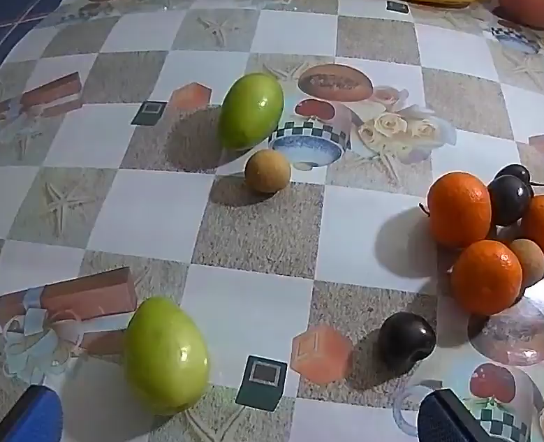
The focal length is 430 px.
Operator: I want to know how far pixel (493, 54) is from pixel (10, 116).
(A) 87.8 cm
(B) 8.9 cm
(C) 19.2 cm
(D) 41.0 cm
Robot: D
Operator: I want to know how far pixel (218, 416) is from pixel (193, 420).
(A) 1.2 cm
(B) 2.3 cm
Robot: A
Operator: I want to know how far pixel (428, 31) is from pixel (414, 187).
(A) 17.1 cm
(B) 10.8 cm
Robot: A
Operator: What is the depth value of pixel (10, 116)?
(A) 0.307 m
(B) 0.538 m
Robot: A
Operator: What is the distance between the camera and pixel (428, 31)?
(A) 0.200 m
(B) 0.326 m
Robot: B
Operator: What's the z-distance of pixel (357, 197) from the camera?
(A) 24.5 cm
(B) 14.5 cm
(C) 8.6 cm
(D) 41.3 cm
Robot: A
